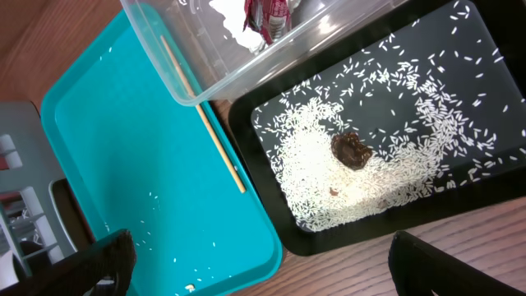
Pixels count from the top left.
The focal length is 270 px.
**tool tip to the teal tray at <150, 179>, distance please**
346 millimetres in a straight line.

**Where does the black tray at <501, 188> sit, left or right, with respect to the gripper?**
For the black tray at <501, 188>, it's right.

